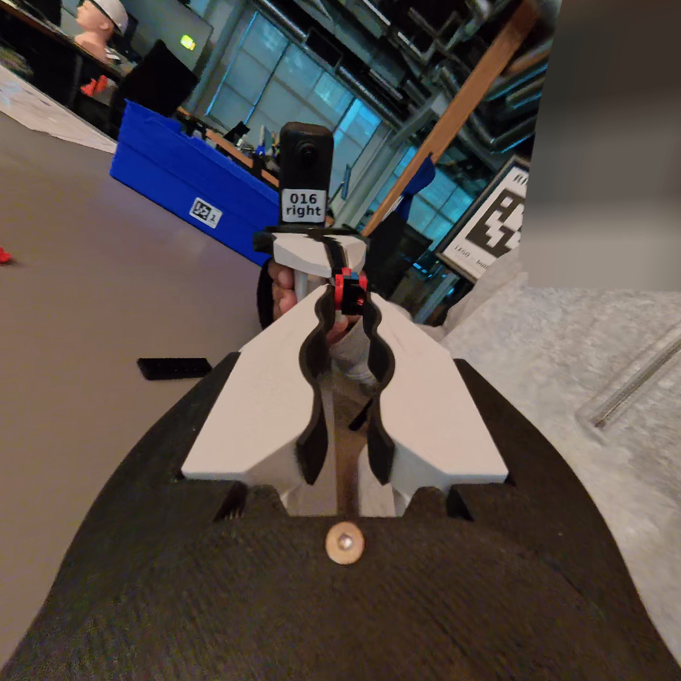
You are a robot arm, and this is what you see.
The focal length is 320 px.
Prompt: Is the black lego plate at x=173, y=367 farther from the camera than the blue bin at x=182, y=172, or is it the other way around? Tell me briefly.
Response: The blue bin, I'd say.

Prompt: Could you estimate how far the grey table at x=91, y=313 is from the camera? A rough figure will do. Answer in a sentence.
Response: It's 23 cm away.

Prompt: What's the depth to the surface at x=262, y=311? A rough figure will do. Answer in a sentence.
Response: The surface at x=262, y=311 sits about 30 cm away.

